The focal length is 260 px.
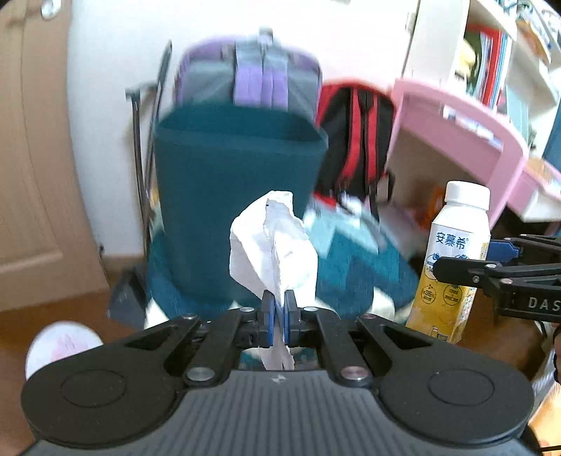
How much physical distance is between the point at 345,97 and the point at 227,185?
0.54 m

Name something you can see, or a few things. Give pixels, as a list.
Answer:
- crumpled white tissue (272, 246)

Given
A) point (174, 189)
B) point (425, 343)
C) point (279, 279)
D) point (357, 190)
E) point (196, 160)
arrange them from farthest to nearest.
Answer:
1. point (357, 190)
2. point (174, 189)
3. point (196, 160)
4. point (279, 279)
5. point (425, 343)

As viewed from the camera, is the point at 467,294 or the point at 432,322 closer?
the point at 467,294

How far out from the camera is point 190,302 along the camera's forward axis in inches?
16.78

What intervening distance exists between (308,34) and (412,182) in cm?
74.8

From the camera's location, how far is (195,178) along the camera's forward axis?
28.6 cm

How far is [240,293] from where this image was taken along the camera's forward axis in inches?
17.28

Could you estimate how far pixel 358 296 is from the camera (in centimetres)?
51.3

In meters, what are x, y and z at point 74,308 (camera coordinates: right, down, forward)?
(-0.719, 0.262, 0.699)

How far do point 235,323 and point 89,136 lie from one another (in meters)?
0.77

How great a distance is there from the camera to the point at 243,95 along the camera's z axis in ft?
1.43

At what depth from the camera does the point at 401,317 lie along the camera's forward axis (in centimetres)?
58.8

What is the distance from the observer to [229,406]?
0.05 m

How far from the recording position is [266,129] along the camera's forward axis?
0.47 metres

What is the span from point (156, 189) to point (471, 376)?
0.76 meters

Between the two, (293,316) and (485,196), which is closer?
(293,316)

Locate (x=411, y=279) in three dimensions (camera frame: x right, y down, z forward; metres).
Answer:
(0.324, 0.109, 0.578)
